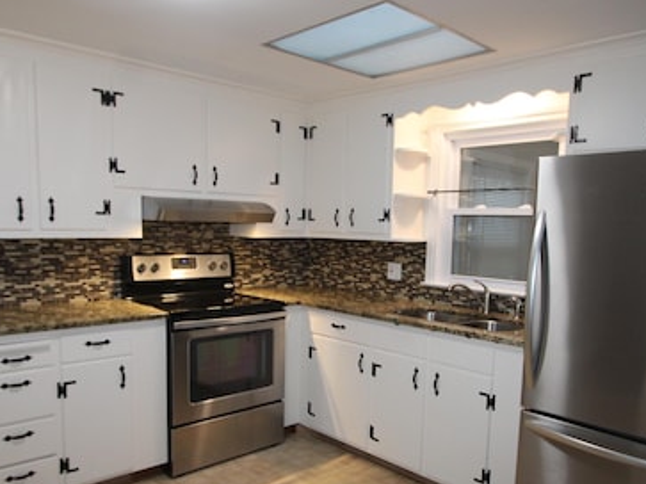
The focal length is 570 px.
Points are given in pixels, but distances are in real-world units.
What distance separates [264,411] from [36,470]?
4.26 feet

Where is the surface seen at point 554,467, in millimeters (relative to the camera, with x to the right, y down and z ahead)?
(925, 900, 2164)

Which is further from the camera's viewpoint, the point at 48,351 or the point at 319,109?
the point at 319,109

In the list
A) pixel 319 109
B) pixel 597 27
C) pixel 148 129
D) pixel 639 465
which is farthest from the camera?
pixel 319 109

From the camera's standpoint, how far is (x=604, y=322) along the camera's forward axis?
2.03 meters

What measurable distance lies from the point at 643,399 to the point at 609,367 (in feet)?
0.50

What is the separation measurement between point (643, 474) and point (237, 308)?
86.9 inches

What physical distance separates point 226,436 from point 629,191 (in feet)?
8.24

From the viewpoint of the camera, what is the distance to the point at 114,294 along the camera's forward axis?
3543mm

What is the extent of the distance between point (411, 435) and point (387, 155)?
1.72 meters

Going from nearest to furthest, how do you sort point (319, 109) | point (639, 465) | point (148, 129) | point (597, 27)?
point (639, 465), point (597, 27), point (148, 129), point (319, 109)

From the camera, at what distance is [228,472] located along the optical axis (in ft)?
10.5

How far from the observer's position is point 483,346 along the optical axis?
8.89 feet

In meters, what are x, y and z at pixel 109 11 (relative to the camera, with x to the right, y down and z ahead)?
(-0.91, -0.97, 2.56)

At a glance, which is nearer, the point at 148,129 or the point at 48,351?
the point at 48,351

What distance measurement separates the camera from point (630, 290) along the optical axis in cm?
197

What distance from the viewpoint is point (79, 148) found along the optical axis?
3.12 metres

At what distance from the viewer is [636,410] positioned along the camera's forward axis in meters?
1.95

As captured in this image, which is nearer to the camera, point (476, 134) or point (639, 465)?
point (639, 465)

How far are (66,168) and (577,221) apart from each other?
2510 millimetres

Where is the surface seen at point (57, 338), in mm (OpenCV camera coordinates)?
(-1275, 474, 2748)

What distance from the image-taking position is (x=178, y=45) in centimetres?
299

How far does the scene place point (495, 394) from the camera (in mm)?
2650
